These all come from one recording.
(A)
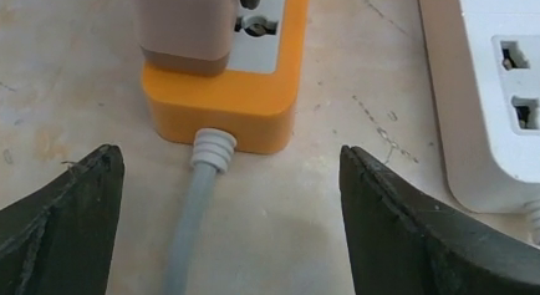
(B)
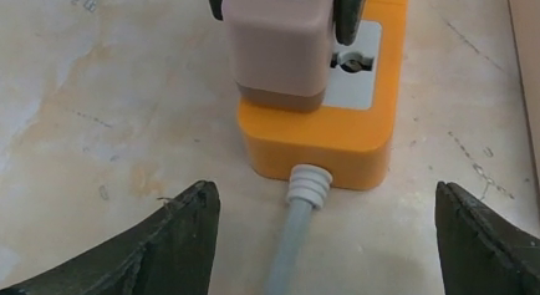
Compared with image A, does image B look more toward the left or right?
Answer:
Left
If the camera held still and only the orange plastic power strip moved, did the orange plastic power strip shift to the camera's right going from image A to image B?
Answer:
Yes
